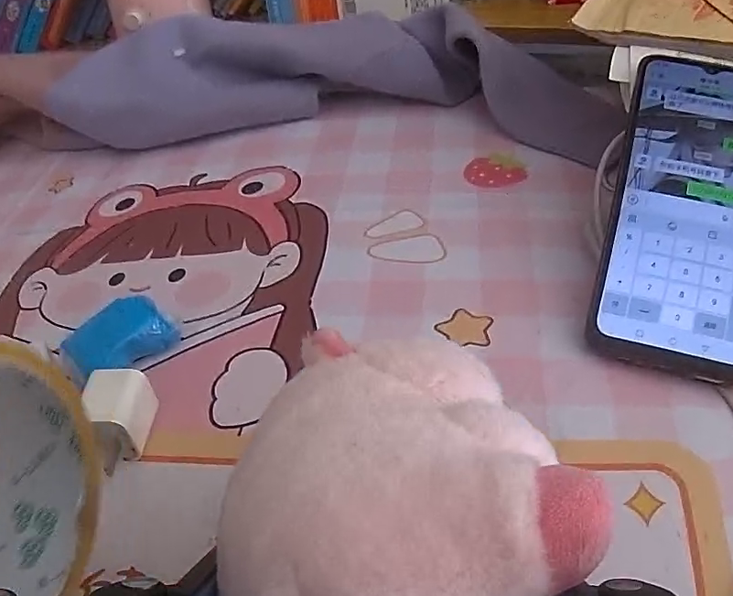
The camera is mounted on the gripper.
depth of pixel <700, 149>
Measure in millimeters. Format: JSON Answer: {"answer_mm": 287}
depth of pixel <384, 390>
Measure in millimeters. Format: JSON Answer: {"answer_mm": 130}
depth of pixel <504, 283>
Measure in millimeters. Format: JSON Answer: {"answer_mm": 323}
